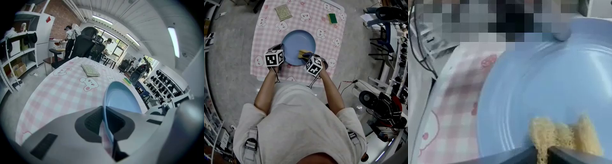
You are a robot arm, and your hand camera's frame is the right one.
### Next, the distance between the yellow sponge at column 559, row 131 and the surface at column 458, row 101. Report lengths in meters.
0.172 meters

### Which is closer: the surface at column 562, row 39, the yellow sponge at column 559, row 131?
the yellow sponge at column 559, row 131

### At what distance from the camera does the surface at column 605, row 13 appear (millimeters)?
1333 millimeters

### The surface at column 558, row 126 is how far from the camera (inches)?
4.2 inches

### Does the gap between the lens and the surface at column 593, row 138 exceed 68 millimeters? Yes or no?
yes

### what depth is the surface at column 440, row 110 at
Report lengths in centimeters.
20.5 centimeters

